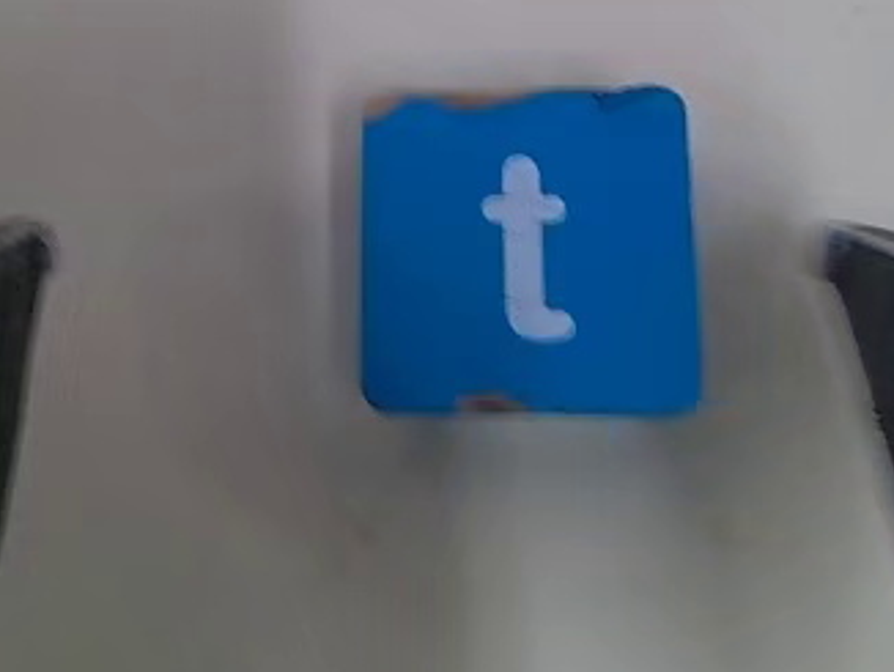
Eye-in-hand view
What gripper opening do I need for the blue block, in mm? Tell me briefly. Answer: Probably around 30 millimetres.
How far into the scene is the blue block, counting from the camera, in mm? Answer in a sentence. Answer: That's 99 millimetres.
